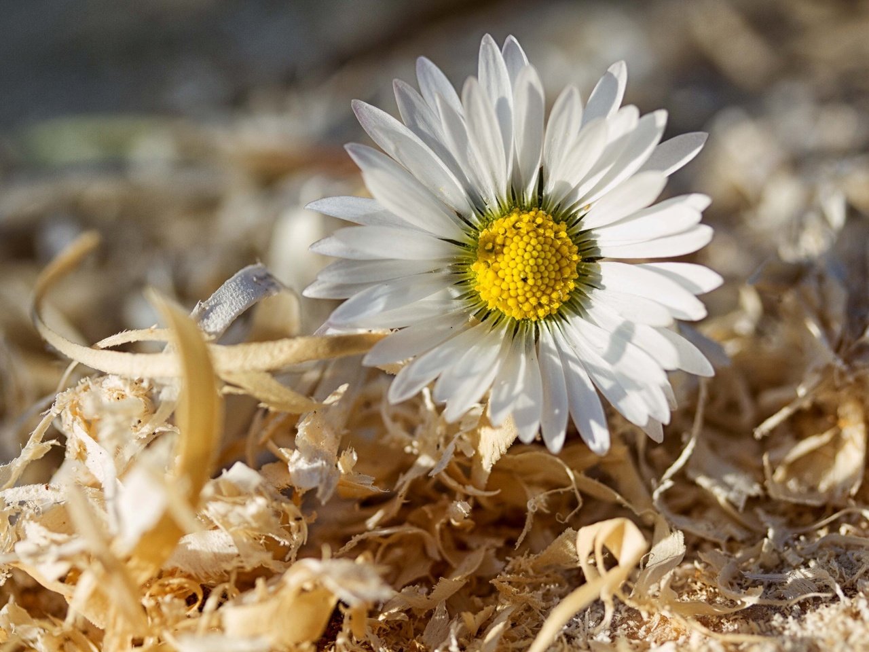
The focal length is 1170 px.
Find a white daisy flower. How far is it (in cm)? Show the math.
Location: (521, 251)
Endpoints: (354, 102), (670, 387)
Size in pixels = sqrt((670 - 354)^2 + (387 - 102)^2) = 426 px
Physical size ≈ 2.5 cm
Depth = focal length * physical size / size in pixels = 1170 * 2.5 / 426 = 6.9 cm
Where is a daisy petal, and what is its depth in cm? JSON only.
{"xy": [379, 242], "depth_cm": 6.8}
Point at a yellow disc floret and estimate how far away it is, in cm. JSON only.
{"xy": [525, 264], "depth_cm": 7.1}
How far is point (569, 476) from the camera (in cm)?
7.5
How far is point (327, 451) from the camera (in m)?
0.071
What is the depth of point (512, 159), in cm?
7.1
